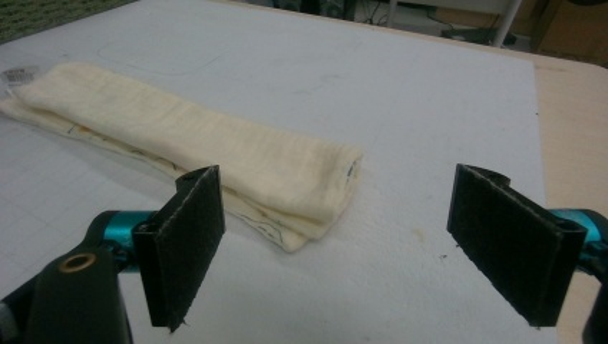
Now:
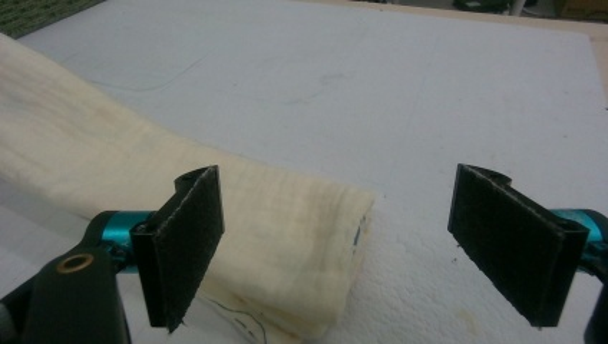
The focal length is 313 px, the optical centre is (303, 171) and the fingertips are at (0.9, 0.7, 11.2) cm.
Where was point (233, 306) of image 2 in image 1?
[257, 218]
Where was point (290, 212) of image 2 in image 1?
[301, 160]
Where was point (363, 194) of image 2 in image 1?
[355, 149]
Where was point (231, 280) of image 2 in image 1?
[259, 196]
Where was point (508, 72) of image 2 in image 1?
[469, 83]
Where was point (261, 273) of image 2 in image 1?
[280, 192]
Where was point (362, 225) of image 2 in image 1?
[353, 166]
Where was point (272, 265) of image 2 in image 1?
[288, 190]
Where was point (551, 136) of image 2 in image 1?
[493, 129]
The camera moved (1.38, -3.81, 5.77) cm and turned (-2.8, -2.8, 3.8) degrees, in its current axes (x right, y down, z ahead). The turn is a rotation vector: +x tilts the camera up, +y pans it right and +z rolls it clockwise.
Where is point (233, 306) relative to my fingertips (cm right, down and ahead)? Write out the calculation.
Same point in image 1: (257, 218)
Lens distortion: small
Without the rotation = (257, 218) rotated by (2.8, 2.8, -3.8) degrees = (275, 205)
Shift in y = 205 - 306 = -101 px
Pixels from centre = 205 - 171 = 34 px
Depth = (focal length × move down - pixels from centre × move ahead) / shift = (313 × (-3.81) - 34 × 5.77) / (-101) = (-1192.53 - 196.18) / (-101) = -1388.71 / (-101) = 13.7 cm
Right of the camera = (x - centre x) × depth / focal length = (233 - 303) × 13.7 / 313 = -3.1 cm
Down from the camera = (y - centre y) × depth / focal length = (306 - 171) × 13.7 / 313 = 5.9 cm
Offset = (right, down, depth) - fingertips = (-3.1, 5.9, 13.7) - (0.9, 0.7, 11.2) = (-4.0, 5.2, 2.5) cm
Would the fingertips close on that exact spot? no
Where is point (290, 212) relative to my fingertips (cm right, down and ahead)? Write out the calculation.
Same point in image 1: (301, 160)
Lens distortion: small
Without the rotation = (301, 160) rotated by (2.8, 2.8, -3.8) degrees = (315, 144)
Shift in y = 144 - 212 = -68 px
Pixels from centre = 144 - 171 = -27 px
Depth = (focal length × move down - pixels from centre × move ahead) / shift = (313 × (-3.81) - (-27) × 5.77) / (-68) = (-1192.53 - (-155.79)) / (-68) = -1036.74 / (-68) = 15.2 cm
Right of the camera = (x - centre x) × depth / focal length = (290 - 303) × 15.2 / 313 = -0.6 cm
Down from the camera = (y - centre y) × depth / focal length = (212 - 171) × 15.2 / 313 = 2.0 cm
Offset = (right, down, depth) - fingertips = (-0.6, 2.0, 15.2) - (0.9, 0.7, 11.2) = (-1.5, 1.3, 4.0) cm
Would the fingertips close on that exact spot? no
